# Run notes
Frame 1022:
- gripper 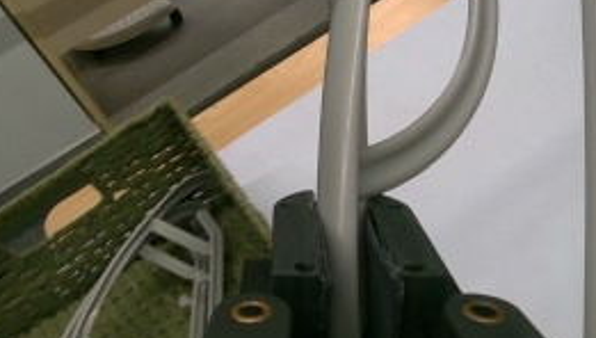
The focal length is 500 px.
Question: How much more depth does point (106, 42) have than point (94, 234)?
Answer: 1421 millimeters.

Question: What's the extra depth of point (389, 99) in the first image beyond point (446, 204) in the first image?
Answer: 93 millimeters.

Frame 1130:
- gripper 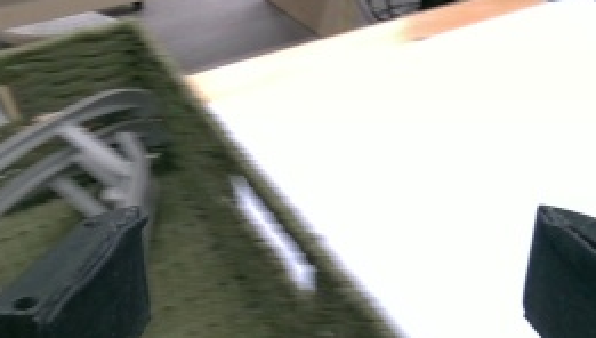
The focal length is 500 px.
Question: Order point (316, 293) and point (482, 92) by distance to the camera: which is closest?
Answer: Point (316, 293).

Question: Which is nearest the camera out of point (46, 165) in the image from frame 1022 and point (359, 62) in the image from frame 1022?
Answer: Point (359, 62) in the image from frame 1022.

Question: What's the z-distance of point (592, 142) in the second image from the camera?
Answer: 433 millimeters.

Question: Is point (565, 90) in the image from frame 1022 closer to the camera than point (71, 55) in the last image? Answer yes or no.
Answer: No.

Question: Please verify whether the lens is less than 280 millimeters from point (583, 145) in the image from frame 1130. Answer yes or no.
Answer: No.

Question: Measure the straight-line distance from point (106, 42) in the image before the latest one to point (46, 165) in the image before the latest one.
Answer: 595 millimeters.

